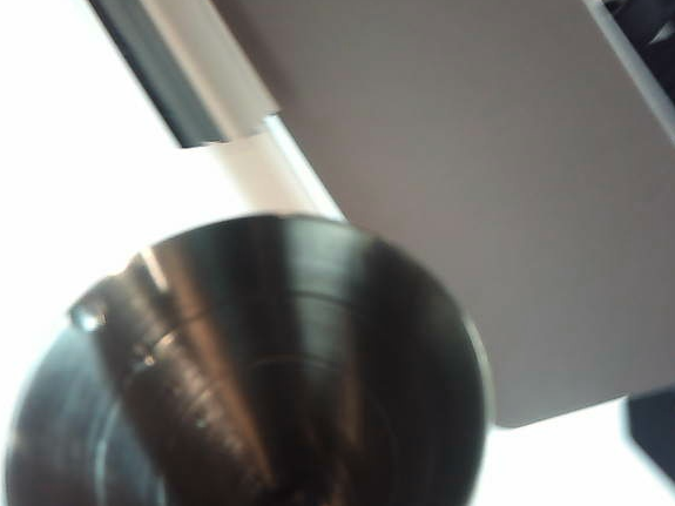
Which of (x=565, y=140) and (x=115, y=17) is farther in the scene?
(x=115, y=17)

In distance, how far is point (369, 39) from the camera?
504 mm

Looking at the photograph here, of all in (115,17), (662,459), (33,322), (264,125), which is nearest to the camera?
(33,322)

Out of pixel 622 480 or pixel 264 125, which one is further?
pixel 622 480

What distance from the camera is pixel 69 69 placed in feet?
1.55

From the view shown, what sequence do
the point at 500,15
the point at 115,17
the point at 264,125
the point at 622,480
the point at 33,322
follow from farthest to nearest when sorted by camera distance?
the point at 622,480 → the point at 264,125 → the point at 115,17 → the point at 500,15 → the point at 33,322

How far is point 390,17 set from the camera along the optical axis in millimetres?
485

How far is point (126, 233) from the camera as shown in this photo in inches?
17.40

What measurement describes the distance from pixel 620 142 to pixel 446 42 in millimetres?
168

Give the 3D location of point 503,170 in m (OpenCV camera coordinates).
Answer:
(0.149, -0.074, 0.474)

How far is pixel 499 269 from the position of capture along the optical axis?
20.11 inches

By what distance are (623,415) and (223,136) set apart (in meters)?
0.83

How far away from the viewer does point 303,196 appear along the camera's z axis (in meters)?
0.62

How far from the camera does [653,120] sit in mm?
395

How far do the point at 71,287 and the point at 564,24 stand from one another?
1.371 ft

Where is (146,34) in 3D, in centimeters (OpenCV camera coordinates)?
(-19.5, -22.3, 55.3)

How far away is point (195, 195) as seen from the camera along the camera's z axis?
510 mm

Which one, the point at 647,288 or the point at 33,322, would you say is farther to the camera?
the point at 647,288

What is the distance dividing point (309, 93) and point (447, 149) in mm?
166

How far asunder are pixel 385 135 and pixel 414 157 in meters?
0.04

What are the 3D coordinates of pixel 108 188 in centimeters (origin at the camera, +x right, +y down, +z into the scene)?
(-18.8, -5.3, 44.9)

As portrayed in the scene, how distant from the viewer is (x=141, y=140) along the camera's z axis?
493 mm

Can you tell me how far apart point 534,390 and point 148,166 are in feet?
1.41
